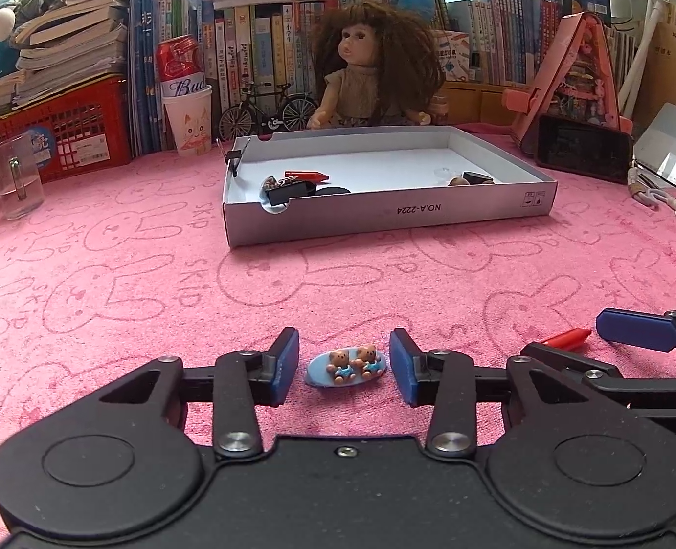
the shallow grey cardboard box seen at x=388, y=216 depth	278 mm
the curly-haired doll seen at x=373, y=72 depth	473 mm
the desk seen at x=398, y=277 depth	235 mm
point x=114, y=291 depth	223 mm
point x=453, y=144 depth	479 mm
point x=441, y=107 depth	547 mm
